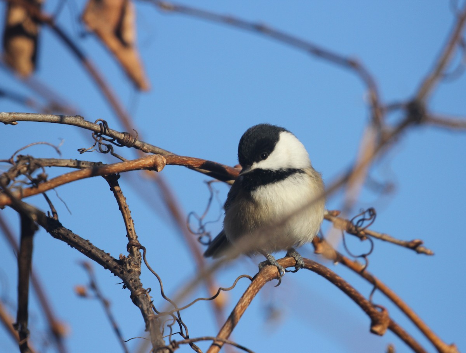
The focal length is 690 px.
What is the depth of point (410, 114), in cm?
22.0
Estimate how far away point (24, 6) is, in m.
0.37
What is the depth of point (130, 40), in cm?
37.6
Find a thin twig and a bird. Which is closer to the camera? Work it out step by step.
Thin twig: at (375, 234), depth ≈ 38.9 cm
Bird: at (270, 198), depth ≈ 43.2 cm
Compare the depths: 38.9 < 43.2
Closer: thin twig
